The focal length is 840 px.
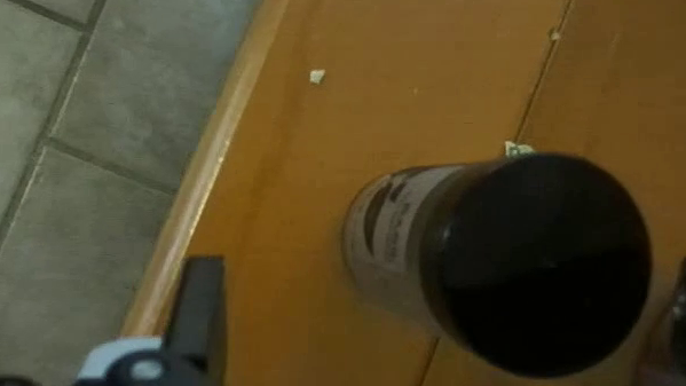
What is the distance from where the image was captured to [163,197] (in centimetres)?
106.7

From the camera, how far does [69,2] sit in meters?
1.043

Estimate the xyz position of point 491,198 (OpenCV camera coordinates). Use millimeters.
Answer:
(27, 1, 153)

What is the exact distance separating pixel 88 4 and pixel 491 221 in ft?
3.254

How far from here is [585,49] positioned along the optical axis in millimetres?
263

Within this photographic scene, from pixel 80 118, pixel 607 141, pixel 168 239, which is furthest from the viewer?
pixel 80 118

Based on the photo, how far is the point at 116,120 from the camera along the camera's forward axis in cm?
105.5

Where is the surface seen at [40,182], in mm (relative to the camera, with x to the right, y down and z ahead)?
(-380, -13, 1035)

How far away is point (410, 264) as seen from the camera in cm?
17.3

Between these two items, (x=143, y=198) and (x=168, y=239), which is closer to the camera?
(x=168, y=239)

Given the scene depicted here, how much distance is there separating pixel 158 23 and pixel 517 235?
97.8 centimetres

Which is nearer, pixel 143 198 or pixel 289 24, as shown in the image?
pixel 289 24

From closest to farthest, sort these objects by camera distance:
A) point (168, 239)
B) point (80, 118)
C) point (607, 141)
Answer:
point (168, 239) → point (607, 141) → point (80, 118)

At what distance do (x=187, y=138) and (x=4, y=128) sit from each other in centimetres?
22.7

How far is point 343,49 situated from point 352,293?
71mm

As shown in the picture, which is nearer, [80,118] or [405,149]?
[405,149]

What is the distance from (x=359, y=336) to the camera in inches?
9.72

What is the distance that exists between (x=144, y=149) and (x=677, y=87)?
870 mm

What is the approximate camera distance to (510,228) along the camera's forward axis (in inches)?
6.02

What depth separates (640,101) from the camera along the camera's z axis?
0.877 feet

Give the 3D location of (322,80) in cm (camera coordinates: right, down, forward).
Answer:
(-0.6, -3.3, 24.3)

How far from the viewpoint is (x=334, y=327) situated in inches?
9.65

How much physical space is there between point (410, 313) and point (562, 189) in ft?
0.166
